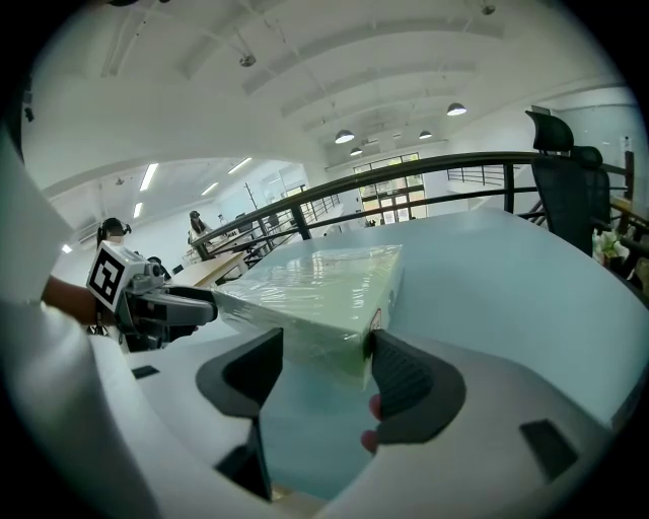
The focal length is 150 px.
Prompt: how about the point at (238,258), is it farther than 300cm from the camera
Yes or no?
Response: no

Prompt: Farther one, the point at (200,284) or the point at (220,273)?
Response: the point at (220,273)

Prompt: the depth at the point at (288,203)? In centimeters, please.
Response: around 100.9cm

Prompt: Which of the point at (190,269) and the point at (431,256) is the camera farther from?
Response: the point at (190,269)

